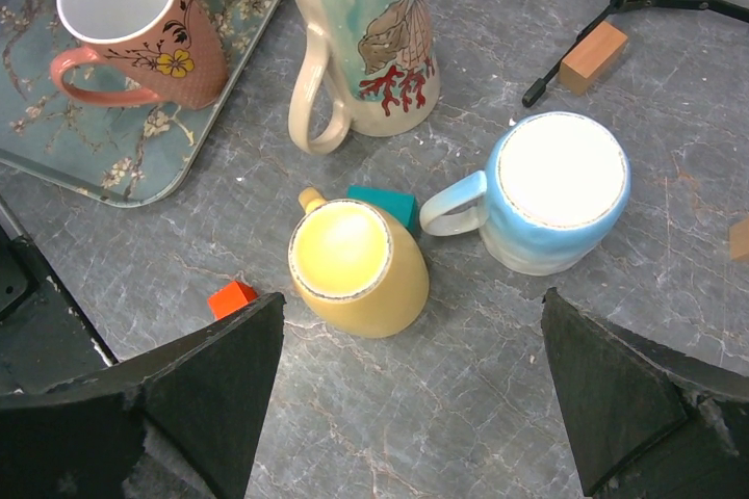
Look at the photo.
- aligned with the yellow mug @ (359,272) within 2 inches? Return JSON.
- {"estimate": false}
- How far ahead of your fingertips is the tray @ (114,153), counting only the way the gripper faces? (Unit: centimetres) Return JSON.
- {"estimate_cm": 22.3}
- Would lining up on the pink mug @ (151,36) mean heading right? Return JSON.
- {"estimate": false}
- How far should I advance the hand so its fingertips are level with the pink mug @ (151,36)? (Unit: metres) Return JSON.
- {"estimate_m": 0.207}
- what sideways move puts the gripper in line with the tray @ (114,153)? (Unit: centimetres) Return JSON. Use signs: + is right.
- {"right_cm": -25.6}
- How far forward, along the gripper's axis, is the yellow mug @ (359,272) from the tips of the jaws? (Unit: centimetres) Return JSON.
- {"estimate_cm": 5.7}
